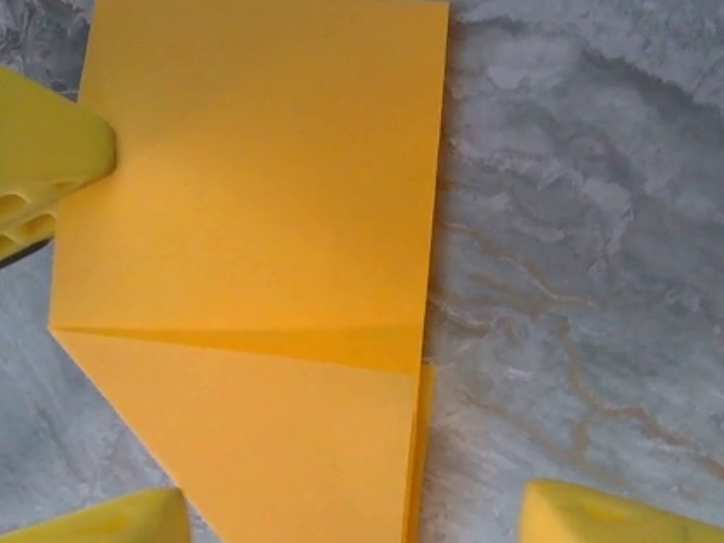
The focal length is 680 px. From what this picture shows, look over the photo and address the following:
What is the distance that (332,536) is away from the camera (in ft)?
0.585

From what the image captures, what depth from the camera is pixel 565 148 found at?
17.1 cm

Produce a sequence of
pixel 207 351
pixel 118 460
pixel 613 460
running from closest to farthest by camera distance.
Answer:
pixel 613 460, pixel 207 351, pixel 118 460

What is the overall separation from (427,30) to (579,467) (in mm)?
123

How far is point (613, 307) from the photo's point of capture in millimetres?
161

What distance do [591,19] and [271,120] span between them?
8.7 cm

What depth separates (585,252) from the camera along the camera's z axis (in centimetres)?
16.6

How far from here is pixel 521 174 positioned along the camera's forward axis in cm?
17.7

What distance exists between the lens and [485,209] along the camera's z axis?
0.182 meters

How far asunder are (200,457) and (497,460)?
0.077 meters

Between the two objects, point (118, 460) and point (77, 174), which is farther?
point (118, 460)

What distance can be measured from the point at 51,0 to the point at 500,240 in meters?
0.264

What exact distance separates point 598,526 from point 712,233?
0.097 m

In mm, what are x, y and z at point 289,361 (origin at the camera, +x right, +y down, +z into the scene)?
(-19, 24, 178)

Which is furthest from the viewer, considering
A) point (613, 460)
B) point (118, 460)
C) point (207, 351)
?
point (118, 460)

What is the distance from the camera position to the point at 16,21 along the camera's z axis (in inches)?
13.29

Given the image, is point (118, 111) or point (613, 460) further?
point (118, 111)

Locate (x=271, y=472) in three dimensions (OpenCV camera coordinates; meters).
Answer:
(-0.024, 0.053, 0.179)

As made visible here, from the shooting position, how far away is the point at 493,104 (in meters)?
0.184

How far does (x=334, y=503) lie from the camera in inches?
7.00

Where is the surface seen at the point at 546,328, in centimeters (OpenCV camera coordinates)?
(4.6, 1.4, 17.0)

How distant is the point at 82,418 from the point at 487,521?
175 millimetres

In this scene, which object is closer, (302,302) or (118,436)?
(302,302)
